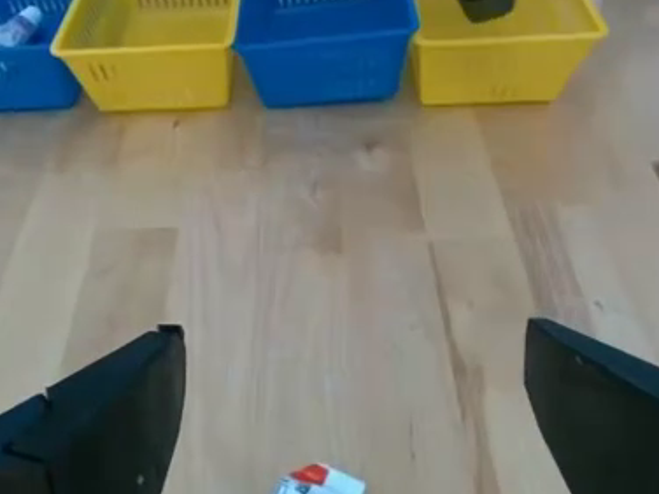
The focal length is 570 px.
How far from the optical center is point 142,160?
1.163ft

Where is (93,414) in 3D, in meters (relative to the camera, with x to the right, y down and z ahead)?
(-0.029, 0.021, 0.068)

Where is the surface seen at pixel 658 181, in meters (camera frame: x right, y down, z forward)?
(0.188, -0.038, 0.333)

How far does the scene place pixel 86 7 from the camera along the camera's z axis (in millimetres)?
377

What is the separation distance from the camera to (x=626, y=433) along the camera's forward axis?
8.0 cm

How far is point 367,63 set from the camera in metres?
0.346

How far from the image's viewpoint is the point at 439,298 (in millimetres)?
287

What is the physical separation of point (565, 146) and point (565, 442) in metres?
0.294

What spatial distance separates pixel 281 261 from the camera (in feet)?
0.993

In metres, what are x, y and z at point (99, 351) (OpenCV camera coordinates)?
(-0.113, 0.051, 0.271)

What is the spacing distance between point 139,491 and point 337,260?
8.84 inches

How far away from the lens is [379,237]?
312mm

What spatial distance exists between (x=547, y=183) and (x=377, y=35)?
0.130m

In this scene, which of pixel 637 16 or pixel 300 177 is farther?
pixel 637 16

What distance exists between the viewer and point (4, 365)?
0.267 metres

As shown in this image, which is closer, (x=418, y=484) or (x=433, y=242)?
(x=418, y=484)

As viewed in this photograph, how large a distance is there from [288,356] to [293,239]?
7.1cm

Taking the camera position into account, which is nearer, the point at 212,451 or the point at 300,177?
the point at 212,451

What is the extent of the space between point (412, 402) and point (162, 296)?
0.445ft

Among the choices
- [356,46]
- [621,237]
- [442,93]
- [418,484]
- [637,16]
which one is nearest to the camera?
[418,484]

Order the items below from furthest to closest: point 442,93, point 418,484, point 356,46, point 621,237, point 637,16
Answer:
point 637,16
point 442,93
point 356,46
point 621,237
point 418,484

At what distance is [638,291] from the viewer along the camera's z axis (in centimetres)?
28.7

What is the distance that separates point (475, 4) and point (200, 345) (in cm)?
26.3
